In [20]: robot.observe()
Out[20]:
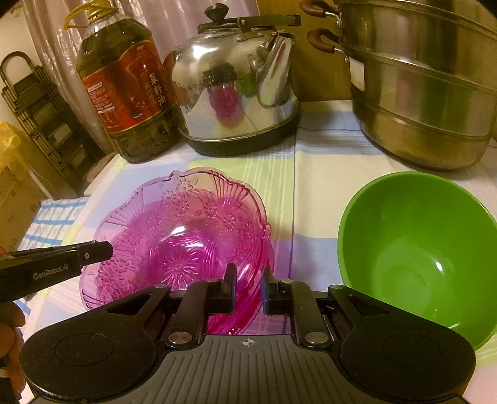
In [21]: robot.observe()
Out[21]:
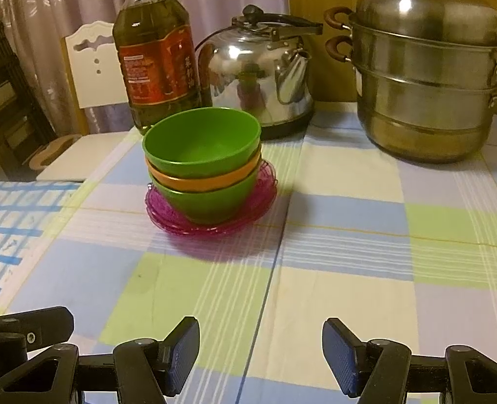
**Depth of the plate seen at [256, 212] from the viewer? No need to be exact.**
48cm

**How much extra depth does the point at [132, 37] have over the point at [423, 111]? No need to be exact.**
11cm

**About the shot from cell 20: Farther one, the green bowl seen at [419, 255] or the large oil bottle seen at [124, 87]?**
The large oil bottle

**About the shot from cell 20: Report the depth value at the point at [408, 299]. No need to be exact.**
16cm

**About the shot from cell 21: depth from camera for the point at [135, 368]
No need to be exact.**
8cm

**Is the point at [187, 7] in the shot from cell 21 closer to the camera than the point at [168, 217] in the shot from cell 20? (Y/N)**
N

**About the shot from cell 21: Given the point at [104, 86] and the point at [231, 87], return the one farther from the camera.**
The point at [104, 86]

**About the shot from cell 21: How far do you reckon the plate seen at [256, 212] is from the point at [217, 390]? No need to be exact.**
23cm

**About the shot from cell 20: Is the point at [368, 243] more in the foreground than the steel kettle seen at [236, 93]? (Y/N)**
Y

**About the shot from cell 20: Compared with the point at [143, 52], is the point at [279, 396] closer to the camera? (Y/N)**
Y

